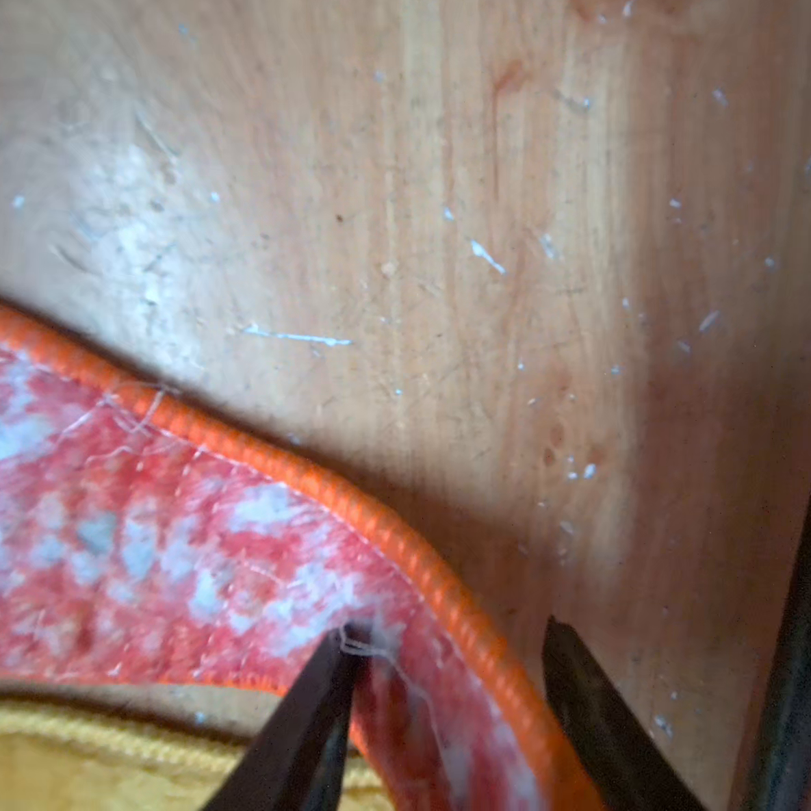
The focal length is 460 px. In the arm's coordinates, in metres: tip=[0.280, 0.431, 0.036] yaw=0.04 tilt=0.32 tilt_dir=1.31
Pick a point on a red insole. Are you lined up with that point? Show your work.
Red insole: at (90, 501)
Going straight down, the gripper lands at: (452, 652)
Offset right in the picture ≈ -0.074 m
Offset up in the picture ≈ 0.029 m
Picture right, in the arm's axes = (cos(yaw), sin(yaw)) = (cos(0.04), sin(0.04)) = (0.999, 0.040)
Picture up, in the arm's axes = (-sin(yaw), cos(yaw)) = (-0.040, 0.999)
Move = offset right × picture right + offset up × picture up = -0.074 × (0.999, 0.040) + 0.029 × (-0.040, 0.999) = (-0.075, 0.026) m
Goal = tip + move = (0.280, 0.431) + (-0.075, 0.026) = (0.205, 0.457) m
Distance to move = √((-0.075)² + 0.026²) = 0.079 m
Lined up (within 0.02 m)? 0.079 ≥ 0.02, so no
